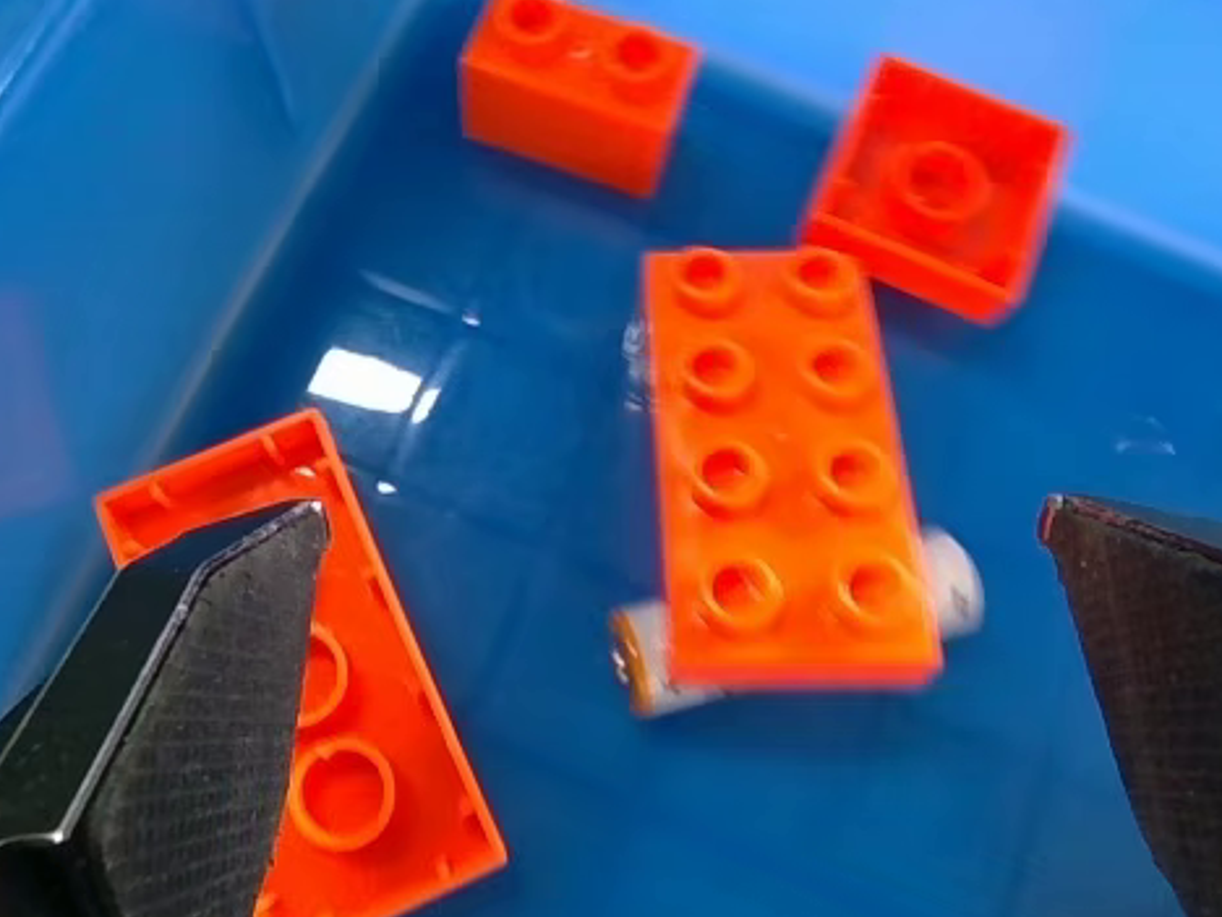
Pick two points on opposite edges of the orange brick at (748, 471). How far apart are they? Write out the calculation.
Physical size ≈ 3.1 cm
Opposite edges: (658, 478), (903, 460)
Size in the image = √((903 − 658)² + (478 − 460)²) = 246 px
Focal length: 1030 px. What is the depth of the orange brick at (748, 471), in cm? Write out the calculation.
Depth = focal length × physical size ÷ size in the image = 1030 × 3.1 ÷ 246 = 13.0 cm
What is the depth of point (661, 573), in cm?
15.0
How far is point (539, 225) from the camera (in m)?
0.167
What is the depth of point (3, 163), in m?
0.103
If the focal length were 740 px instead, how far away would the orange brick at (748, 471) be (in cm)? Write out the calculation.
Depth = focal length × physical size ÷ size in the image = 740 × 3.1 ÷ 246 = 9.3 cm
